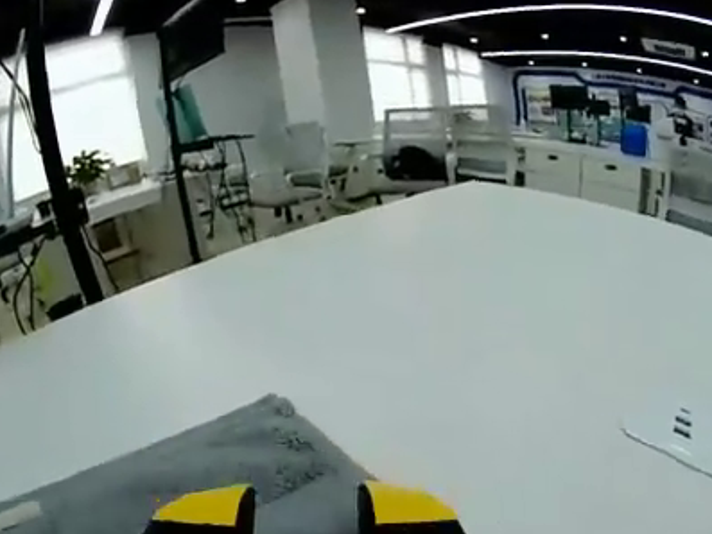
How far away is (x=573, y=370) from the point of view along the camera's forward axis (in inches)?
8.10

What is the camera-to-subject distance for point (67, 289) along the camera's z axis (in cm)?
181.6

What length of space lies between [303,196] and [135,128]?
261.6 centimetres

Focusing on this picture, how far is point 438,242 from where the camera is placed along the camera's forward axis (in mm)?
437

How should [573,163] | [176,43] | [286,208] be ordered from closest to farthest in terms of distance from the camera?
[176,43]
[573,163]
[286,208]

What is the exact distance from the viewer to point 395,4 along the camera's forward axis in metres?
4.413

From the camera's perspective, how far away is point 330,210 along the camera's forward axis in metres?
3.561

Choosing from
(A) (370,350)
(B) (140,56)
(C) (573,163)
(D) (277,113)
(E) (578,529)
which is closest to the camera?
(E) (578,529)

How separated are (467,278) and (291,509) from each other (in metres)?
0.261

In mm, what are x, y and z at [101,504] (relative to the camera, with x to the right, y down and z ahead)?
(-115, 109, 120)

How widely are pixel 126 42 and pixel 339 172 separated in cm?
321.5

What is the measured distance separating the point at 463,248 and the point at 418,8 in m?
5.647

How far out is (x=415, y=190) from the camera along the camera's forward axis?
2.265 meters

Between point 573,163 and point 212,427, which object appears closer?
point 212,427

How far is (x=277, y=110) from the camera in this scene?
472.8 cm

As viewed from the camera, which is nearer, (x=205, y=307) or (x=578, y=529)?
(x=578, y=529)

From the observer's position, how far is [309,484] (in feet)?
0.465

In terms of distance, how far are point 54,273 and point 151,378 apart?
2.288 meters

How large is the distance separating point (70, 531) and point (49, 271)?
239.3 centimetres

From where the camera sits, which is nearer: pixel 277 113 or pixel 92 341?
pixel 92 341

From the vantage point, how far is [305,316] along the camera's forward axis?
11.50 inches

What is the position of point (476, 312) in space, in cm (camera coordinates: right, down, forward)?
(9.3, 3.3, 28.0)

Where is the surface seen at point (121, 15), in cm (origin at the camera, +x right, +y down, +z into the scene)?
(-247.7, -307.9, 304.0)
